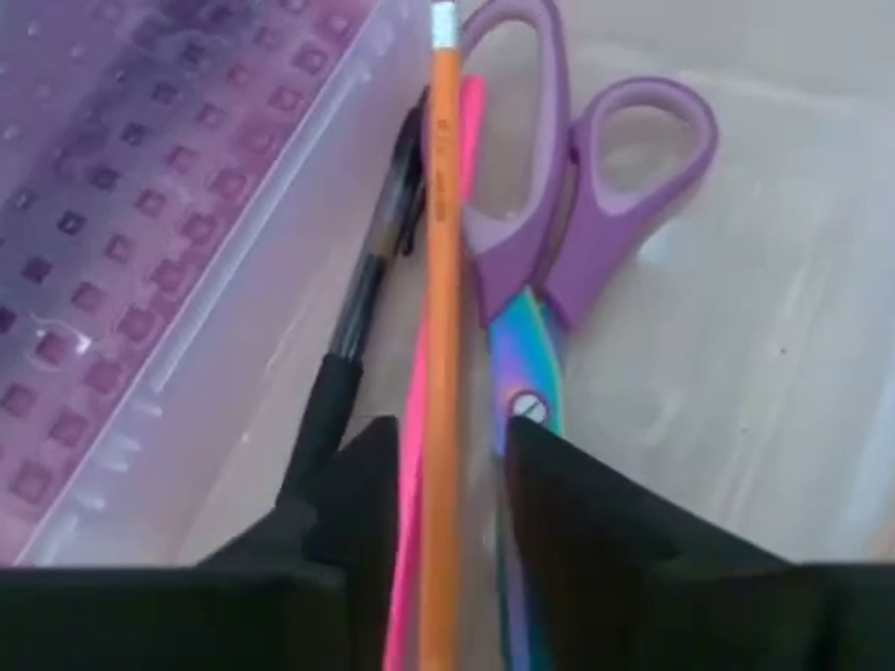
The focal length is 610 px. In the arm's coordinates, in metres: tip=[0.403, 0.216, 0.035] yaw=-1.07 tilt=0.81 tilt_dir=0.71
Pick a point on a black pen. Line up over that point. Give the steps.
Black pen: pixel (368, 280)
Going straight down, the gripper lands at: (472, 477)
Gap right in the image ≈ -0.024 m
Gap up in the image ≈ 0.053 m
Image right, in the arm's axes = (cos(yaw), sin(yaw)) = (cos(-1.07), sin(-1.07)) = (0.480, -0.877)
Image up, in the arm's axes = (-sin(yaw), cos(yaw)) = (0.877, 0.480)
Move = gap right * image right + gap up * image up = -0.024 * (0.480, -0.877) + 0.053 * (0.877, 0.480) = (0.035, 0.046) m
New position = tip + move = (0.403, 0.216) + (0.035, 0.046) = (0.438, 0.262) m
Length of the move = sqrt(0.035^2 + 0.046^2) = 0.058 m
Lined up before moving (within 0.02 m)? 0.058 >= 0.02, so no
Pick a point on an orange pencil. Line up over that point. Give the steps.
Orange pencil: pixel (442, 280)
Going straight down, the gripper lands at: (472, 477)
Gap right in the image ≈ -0.003 m
Gap up in the image ≈ 0.043 m
Image right, in the arm's axes = (cos(yaw), sin(yaw)) = (cos(-1.07), sin(-1.07)) = (0.480, -0.877)
Image up, in the arm's axes = (-sin(yaw), cos(yaw)) = (0.877, 0.480)
Move = gap right * image right + gap up * image up = -0.003 * (0.480, -0.877) + 0.043 * (0.877, 0.480) = (0.036, 0.023) m
New position = tip + move = (0.403, 0.216) + (0.036, 0.023) = (0.439, 0.239) m
Length of the move = sqrt(0.036^2 + 0.023^2) = 0.043 m
Lined up before moving (within 0.02 m)? 0.043 >= 0.02, so no
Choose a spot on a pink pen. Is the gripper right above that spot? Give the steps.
Pink pen: pixel (413, 487)
Going straight down, the gripper lands at: (472, 477)
Gap right in the image ≈ -0.013 m
Gap up in the image ≈ -0.001 m
Image right, in the arm's axes = (cos(yaw), sin(yaw)) = (cos(-1.07), sin(-1.07)) = (0.480, -0.877)
Image up, in the arm's axes = (-sin(yaw), cos(yaw)) = (0.877, 0.480)
Move = gap right * image right + gap up * image up = -0.013 * (0.480, -0.877) + (-0.001) * (0.877, 0.480) = (-0.007, 0.011) m
New position = tip + move = (0.403, 0.216) + (-0.007, 0.011) = (0.396, 0.227) m
Length of the move = sqrt((-0.007)^2 + 0.011^2) = 0.013 m
Lined up (within 0.02 m)? 0.013 < 0.02, so yes
